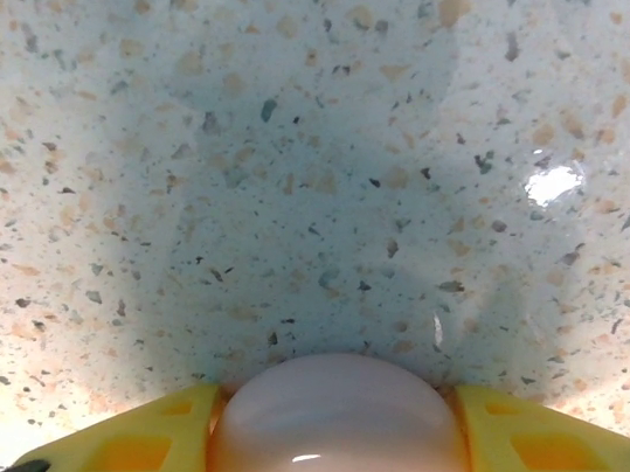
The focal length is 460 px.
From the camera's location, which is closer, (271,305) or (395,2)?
(395,2)

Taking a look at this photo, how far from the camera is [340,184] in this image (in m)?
0.074

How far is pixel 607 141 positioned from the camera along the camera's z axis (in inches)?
2.68

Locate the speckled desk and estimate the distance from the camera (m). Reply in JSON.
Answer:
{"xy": [307, 131], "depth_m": 0.070}

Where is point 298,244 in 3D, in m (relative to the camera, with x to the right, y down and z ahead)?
(-0.003, 0.002, 0.078)

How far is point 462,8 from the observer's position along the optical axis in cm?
6.2

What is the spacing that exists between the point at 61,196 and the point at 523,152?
0.075 m

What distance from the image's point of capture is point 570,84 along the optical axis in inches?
2.56

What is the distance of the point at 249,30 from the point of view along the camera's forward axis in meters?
0.065

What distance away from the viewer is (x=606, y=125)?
0.220 feet

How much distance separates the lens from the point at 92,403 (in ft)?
0.318

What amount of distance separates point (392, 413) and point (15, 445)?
3.42 inches

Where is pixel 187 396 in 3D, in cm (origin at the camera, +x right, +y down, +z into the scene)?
(-2.4, 3.0, 8.6)

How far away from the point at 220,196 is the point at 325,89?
24 millimetres

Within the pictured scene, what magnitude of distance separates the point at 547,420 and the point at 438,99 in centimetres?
5.4

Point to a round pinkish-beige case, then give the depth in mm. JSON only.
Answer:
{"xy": [337, 417], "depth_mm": 74}

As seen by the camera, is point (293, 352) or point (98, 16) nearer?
point (98, 16)

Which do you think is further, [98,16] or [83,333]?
[83,333]

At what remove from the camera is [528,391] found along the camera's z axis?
89mm
